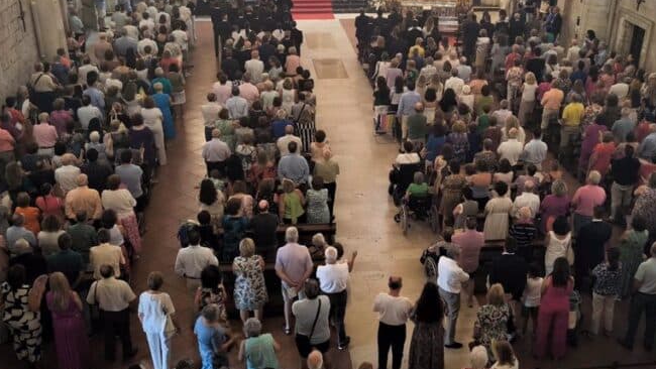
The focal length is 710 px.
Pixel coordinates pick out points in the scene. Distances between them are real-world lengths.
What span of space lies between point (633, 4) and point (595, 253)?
30.9ft

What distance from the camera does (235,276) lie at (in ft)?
27.5

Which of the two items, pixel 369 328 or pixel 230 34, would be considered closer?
pixel 369 328

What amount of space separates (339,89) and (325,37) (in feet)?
16.1

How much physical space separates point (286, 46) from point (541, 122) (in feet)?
20.1

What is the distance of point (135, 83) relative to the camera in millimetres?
12749

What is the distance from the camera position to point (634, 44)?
16193 millimetres

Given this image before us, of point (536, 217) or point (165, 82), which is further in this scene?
point (165, 82)

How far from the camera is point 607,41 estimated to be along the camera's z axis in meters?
17.0

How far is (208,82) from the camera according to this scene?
17573 millimetres

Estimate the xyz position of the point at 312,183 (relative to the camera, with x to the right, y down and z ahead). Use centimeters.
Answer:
(-20, -1, 945)

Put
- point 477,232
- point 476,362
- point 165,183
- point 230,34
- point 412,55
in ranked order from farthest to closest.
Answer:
point 230,34 → point 412,55 → point 165,183 → point 477,232 → point 476,362

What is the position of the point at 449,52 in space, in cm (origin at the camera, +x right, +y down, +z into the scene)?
(277, -299, 1595)

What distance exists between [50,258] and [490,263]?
16.0ft

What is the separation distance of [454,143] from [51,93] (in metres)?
7.30

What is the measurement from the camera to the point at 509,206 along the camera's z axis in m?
9.17

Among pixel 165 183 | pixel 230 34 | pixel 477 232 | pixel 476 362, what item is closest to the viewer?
pixel 476 362

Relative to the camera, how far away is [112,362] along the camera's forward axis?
327 inches

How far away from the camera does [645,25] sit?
600 inches

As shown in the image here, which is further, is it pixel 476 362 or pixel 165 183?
pixel 165 183

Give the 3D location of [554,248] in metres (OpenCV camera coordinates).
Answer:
(2.71, 0.76, 8.35)

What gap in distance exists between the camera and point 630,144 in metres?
10.2

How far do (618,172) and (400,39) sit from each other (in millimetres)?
7966
